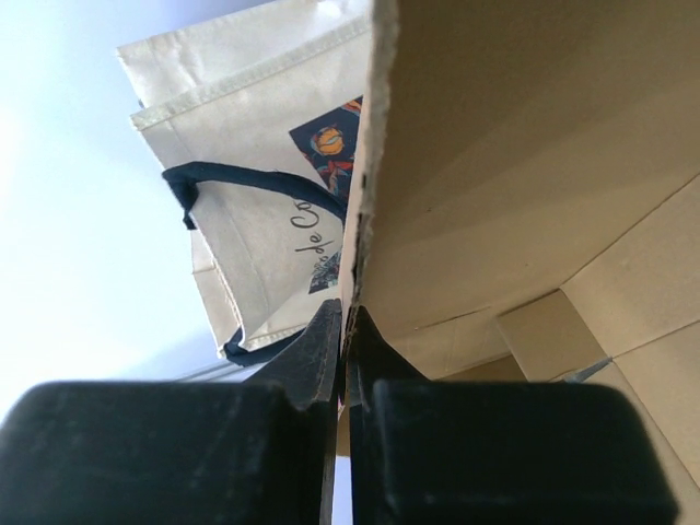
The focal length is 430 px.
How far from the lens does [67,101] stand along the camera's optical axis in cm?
47.0

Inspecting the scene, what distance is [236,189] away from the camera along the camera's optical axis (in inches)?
12.08

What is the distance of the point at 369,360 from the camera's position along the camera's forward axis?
0.095m

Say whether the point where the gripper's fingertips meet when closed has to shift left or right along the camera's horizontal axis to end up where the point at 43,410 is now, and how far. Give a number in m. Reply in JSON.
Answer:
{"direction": "left", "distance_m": 0.021}

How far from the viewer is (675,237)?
21.8cm

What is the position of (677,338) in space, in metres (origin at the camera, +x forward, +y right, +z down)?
(0.233, 0.179, 0.042)

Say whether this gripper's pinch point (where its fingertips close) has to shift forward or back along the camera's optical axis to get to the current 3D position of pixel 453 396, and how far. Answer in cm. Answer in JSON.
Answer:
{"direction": "back", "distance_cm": 11.5}

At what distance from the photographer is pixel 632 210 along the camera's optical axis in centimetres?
21.8

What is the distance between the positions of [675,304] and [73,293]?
75.3cm

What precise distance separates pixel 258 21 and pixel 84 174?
1.008 feet

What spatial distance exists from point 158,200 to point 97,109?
5.81 inches

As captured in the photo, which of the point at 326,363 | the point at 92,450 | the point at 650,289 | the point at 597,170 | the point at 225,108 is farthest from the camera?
the point at 225,108

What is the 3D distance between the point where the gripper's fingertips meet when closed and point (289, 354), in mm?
54

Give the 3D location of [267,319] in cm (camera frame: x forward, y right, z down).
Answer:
(35.5, -7.0, 4.8)

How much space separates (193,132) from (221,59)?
10.6 centimetres

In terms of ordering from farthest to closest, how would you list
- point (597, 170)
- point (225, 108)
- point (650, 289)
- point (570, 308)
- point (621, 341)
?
point (225, 108), point (570, 308), point (621, 341), point (650, 289), point (597, 170)

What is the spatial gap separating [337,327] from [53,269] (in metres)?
0.663

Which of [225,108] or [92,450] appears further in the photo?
[225,108]

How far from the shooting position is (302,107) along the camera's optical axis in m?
0.346

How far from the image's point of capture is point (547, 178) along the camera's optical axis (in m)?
0.168

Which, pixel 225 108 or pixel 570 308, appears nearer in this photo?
pixel 570 308

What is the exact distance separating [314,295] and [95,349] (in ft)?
1.806

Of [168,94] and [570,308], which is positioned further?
[168,94]

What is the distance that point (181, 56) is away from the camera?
38.1cm

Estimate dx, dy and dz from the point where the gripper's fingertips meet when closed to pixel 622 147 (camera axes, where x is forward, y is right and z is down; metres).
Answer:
(0.015, 0.108, -0.063)

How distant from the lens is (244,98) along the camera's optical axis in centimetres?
33.3

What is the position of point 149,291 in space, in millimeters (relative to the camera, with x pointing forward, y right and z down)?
(725, -344, 50)
